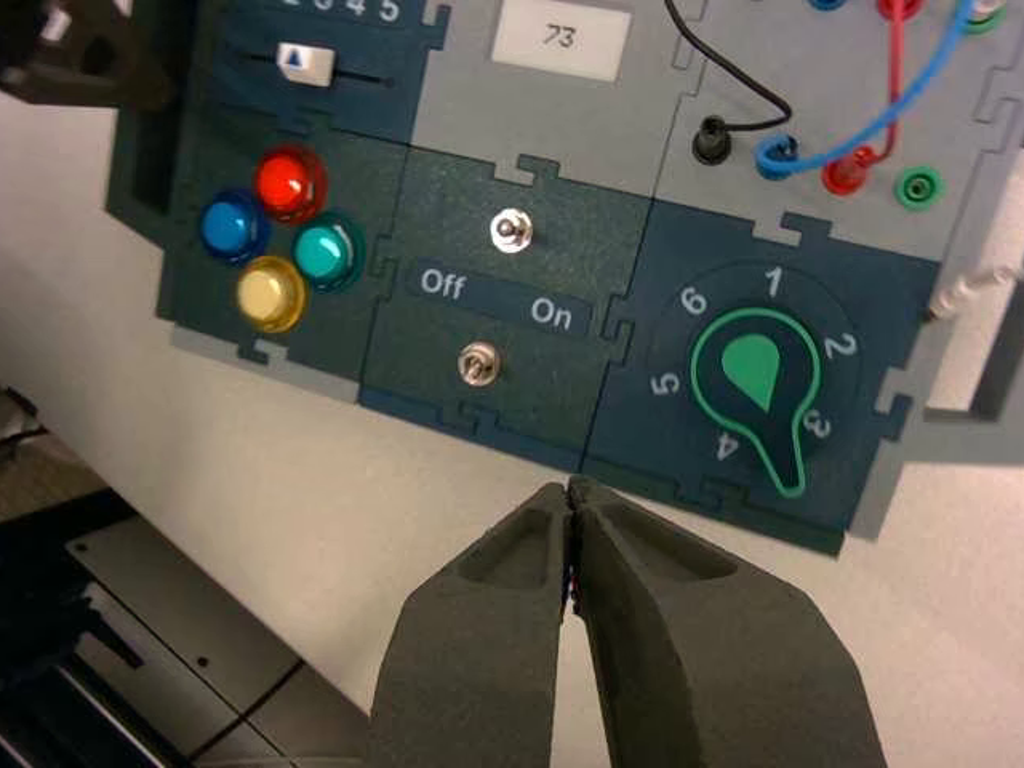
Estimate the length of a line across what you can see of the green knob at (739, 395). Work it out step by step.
Actual span ≈ 3.8 cm
Endpoints: (693, 389), (810, 406)
Span in pixels = √((810 - 693)² + (406 - 389)²) = 118 px
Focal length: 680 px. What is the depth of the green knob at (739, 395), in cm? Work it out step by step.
Distance = focal length · actual span / span in pixels = 680 · 3.8 / 118 = 21.9 cm
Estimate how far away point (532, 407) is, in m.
0.271
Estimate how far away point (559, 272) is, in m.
0.262
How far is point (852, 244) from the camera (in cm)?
23.2
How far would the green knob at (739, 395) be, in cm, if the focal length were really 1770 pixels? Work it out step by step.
Distance = focal length · actual span / span in pixels = 1770 · 3.8 / 118 = 57.0 cm
